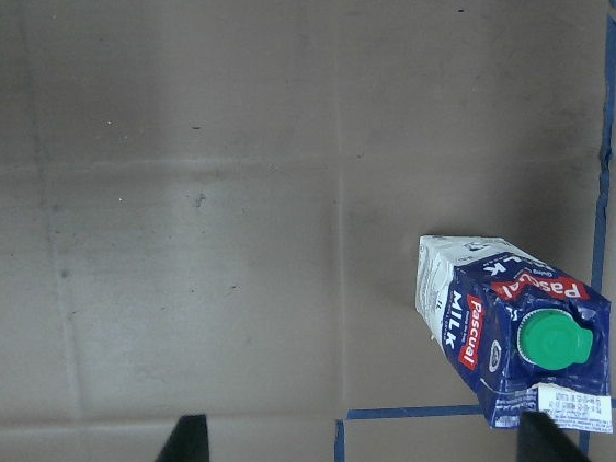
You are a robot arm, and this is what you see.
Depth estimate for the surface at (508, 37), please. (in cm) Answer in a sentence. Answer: The range from the camera to the surface at (508, 37) is 42.3 cm.
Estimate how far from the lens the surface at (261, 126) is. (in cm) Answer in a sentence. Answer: Seen from the camera, the surface at (261, 126) lies at a depth of 43.7 cm.
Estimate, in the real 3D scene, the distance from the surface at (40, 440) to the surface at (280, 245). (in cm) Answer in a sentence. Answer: The vector from the surface at (40, 440) to the surface at (280, 245) has a length of 29.9 cm.
